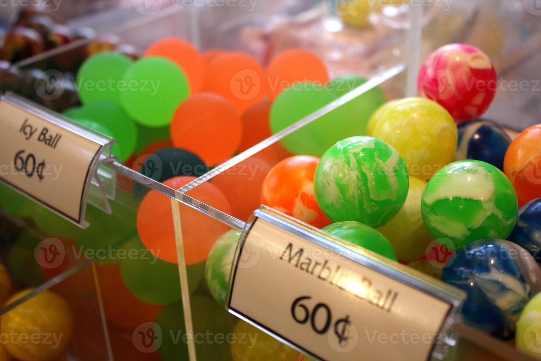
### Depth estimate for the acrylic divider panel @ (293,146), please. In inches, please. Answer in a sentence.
The distance between the lens and the acrylic divider panel @ (293,146) is 16.7 inches.

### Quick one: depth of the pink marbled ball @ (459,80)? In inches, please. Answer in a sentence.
The pink marbled ball @ (459,80) lies at roughly 16.8 inches from the camera.

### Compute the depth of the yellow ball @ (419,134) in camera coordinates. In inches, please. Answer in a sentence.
The distance between the lens and the yellow ball @ (419,134) is 15.4 inches.

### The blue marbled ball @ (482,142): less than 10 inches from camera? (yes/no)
no

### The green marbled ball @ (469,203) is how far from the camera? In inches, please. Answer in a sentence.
The depth at the green marbled ball @ (469,203) is 13.6 inches.

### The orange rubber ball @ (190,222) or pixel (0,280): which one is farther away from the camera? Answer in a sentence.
Between pixel (0,280) and the orange rubber ball @ (190,222), the one that lies farther from the camera is pixel (0,280).

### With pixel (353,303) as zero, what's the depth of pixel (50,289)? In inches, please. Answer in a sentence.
The depth of pixel (50,289) exceeds that of pixel (353,303) by 5.0 inches.

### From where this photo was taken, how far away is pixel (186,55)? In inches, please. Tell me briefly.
Looking through the camera, pixel (186,55) is about 21.3 inches away.

